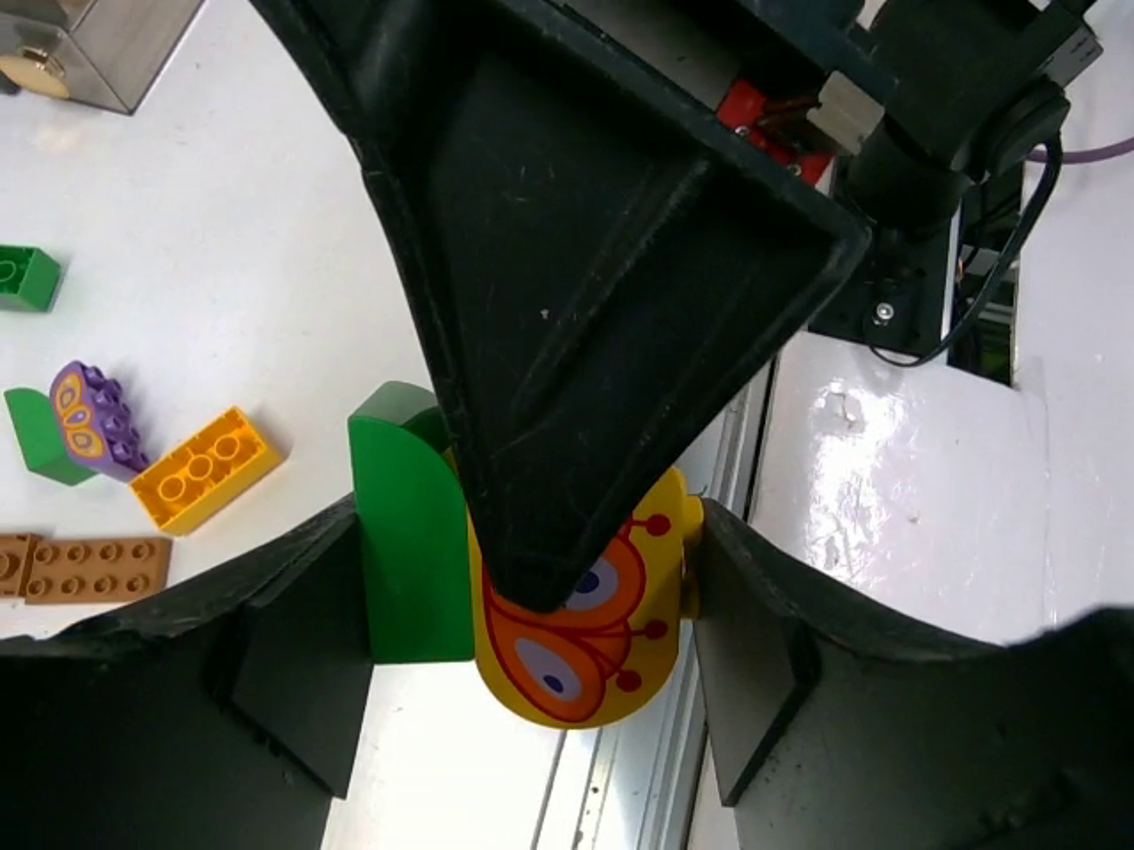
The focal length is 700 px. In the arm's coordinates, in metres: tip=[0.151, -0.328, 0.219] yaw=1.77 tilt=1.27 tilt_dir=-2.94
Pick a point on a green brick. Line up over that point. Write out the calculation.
Green brick: pixel (29, 273)
Spot straight below the gripper: (538, 509)
Gap right in the picture ≈ -0.295 m
Gap up in the picture ≈ 0.182 m
Picture right, in the arm's axes = (cos(yaw), sin(yaw)) = (cos(1.77), sin(1.77)) = (-0.198, 0.980)
Picture up, in the arm's axes = (-sin(yaw), cos(yaw)) = (-0.980, -0.198)
Move = gap right * picture right + gap up * picture up = -0.295 * (-0.198, 0.980) + 0.182 * (-0.980, -0.198) = (-0.120, -0.325) m
Goal = tip + move = (0.151, -0.328) + (-0.120, -0.325) = (0.031, -0.653) m
Distance to move = sqrt((-0.120)^2 + (-0.325)^2) = 0.346 m
Lined up to begin with (within 0.02 m)? 0.346 >= 0.02, so no
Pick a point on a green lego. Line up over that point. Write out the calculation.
Green lego: pixel (29, 408)
Spot straight below the gripper: (538, 509)
Gap right in the picture ≈ -0.264 m
Gap up in the picture ≈ 0.097 m
Picture right, in the arm's axes = (cos(yaw), sin(yaw)) = (cos(1.77), sin(1.77)) = (-0.198, 0.980)
Picture up, in the arm's axes = (-sin(yaw), cos(yaw)) = (-0.980, -0.198)
Move = gap right * picture right + gap up * picture up = -0.264 * (-0.198, 0.980) + 0.097 * (-0.980, -0.198) = (-0.043, -0.278) m
Goal = tip + move = (0.151, -0.328) + (-0.043, -0.278) = (0.108, -0.606) m
Distance to move = sqrt((-0.043)^2 + (-0.278)^2) = 0.281 m
Lined up to begin with (within 0.02 m)? 0.281 >= 0.02, so no
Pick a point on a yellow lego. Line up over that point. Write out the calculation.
Yellow lego: pixel (225, 455)
Spot straight below the gripper: (538, 509)
Gap right in the picture ≈ -0.169 m
Gap up in the picture ≈ 0.078 m
Picture right, in the arm's axes = (cos(yaw), sin(yaw)) = (cos(1.77), sin(1.77)) = (-0.198, 0.980)
Picture up, in the arm's axes = (-sin(yaw), cos(yaw)) = (-0.980, -0.198)
Move = gap right * picture right + gap up * picture up = -0.169 * (-0.198, 0.980) + 0.078 * (-0.980, -0.198) = (-0.043, -0.181) m
Goal = tip + move = (0.151, -0.328) + (-0.043, -0.181) = (0.108, -0.509) m
Distance to move = sqrt((-0.043)^2 + (-0.181)^2) = 0.186 m
Lined up to begin with (within 0.02 m)? 0.186 >= 0.02, so no
